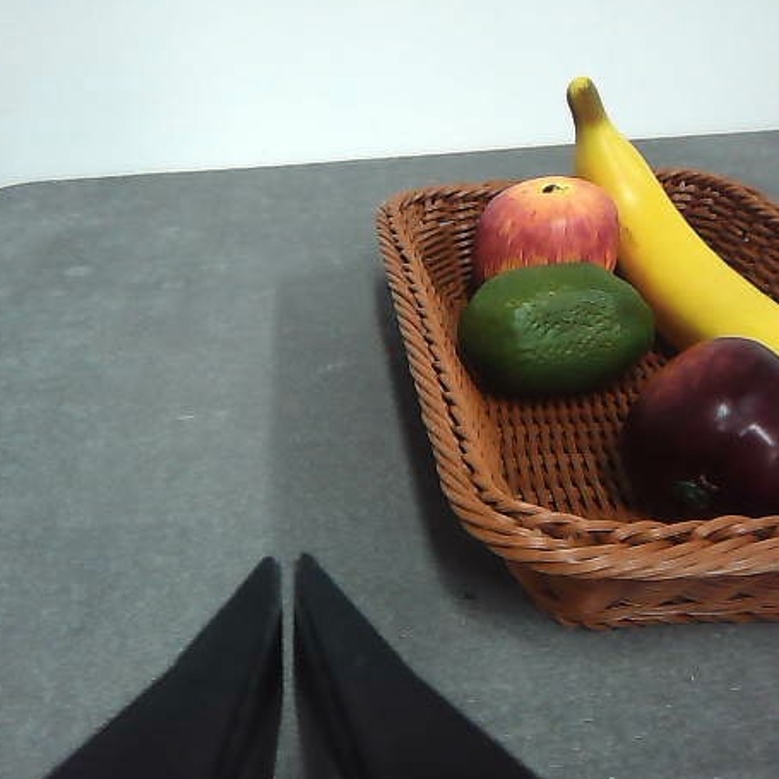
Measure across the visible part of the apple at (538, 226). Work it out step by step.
True size ≈ 6.5 cm
Endpoints: (476, 231), (617, 220)
Size in the image = sqrt((617 - 476)^2 + (231 - 220)^2) = 141 px
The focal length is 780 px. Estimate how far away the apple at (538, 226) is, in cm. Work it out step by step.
Distance = focal length * true size / size in the image = 780 * 6.5 / 141 = 36.0 cm
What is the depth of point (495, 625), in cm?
25.8
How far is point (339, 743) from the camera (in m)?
0.081
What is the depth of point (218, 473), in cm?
33.6
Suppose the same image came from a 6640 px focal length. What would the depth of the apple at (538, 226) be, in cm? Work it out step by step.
Distance = focal length * true size / size in the image = 6640 * 6.5 / 141 = 306.1 cm
